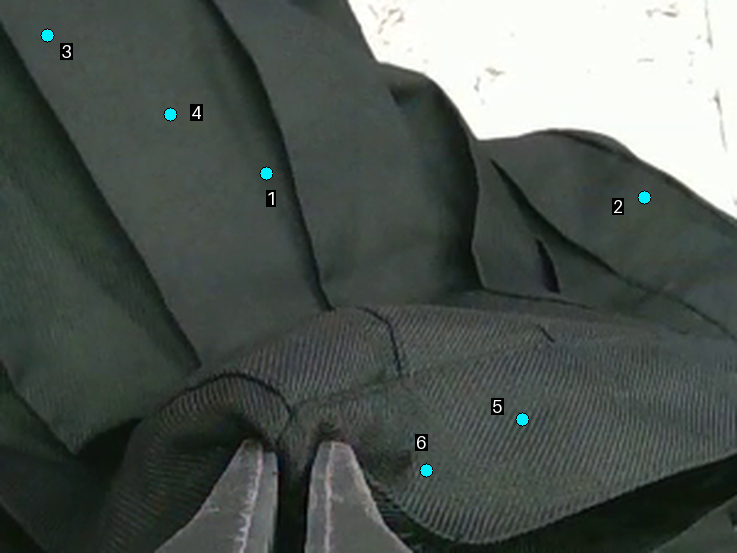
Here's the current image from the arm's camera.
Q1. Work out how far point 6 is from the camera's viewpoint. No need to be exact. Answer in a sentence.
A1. The depth of point 6 is 155 mm.

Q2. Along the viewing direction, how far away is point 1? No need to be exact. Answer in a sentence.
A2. In this image, the depth of point 1 is roughly 295 mm.

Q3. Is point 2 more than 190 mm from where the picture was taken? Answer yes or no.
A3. yes

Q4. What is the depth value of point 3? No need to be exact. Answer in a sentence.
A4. Measured from the camera, point 3 is 271 mm away.

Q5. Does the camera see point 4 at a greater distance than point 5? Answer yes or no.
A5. yes

